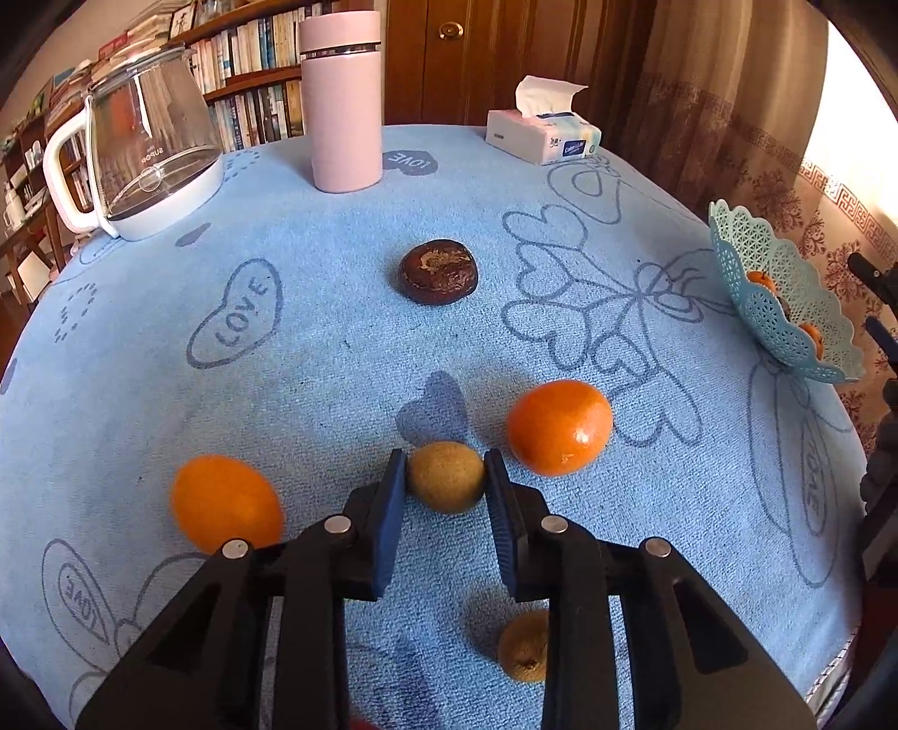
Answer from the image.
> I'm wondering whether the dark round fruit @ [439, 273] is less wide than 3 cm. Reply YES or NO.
NO.
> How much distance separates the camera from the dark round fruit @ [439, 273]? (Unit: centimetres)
About 16.8 cm from the camera.
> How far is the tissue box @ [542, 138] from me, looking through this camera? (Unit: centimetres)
Depth: 29.9 cm.
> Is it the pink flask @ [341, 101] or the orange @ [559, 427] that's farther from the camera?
I think the pink flask.
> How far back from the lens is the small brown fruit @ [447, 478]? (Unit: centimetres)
Roughly 10.7 cm.
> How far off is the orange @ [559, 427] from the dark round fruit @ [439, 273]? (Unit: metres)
It's about 0.097 m.
